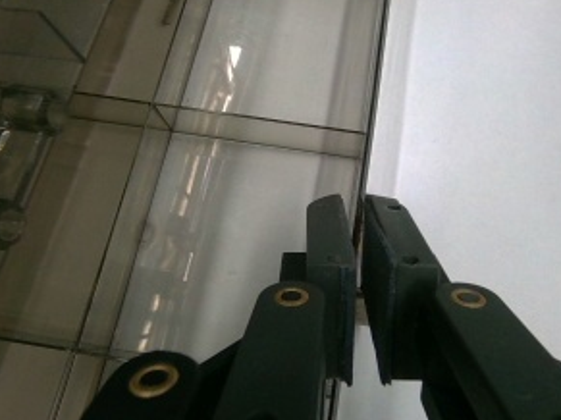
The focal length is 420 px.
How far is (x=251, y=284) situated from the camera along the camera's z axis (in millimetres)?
134

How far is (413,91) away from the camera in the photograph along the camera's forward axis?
0.147 metres

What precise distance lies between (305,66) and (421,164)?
0.056 m

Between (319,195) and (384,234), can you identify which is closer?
(384,234)

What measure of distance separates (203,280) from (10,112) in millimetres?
69

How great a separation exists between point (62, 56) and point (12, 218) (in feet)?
0.145

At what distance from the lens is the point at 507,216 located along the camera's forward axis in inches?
5.15

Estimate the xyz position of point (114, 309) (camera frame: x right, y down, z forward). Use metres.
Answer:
(-0.051, 0.031, 0.136)

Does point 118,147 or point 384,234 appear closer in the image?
point 384,234

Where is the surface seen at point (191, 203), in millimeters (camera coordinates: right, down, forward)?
(-29, -2, 144)

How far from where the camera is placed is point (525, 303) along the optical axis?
0.404 feet

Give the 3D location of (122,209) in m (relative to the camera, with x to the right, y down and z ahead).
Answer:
(-0.053, 0.000, 0.146)

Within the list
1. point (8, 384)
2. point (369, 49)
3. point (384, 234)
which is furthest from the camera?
point (369, 49)

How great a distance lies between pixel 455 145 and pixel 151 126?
4.23 inches

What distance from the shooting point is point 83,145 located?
0.151m

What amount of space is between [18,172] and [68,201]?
2.25 inches

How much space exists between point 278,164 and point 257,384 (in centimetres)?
9.9

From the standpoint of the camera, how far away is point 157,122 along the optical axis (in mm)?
153

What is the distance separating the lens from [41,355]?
133mm

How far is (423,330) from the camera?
0.075 m

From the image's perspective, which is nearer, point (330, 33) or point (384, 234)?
point (384, 234)

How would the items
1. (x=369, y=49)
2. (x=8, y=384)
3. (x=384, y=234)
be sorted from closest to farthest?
1. (x=384, y=234)
2. (x=8, y=384)
3. (x=369, y=49)

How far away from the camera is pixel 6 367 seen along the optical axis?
0.133 metres
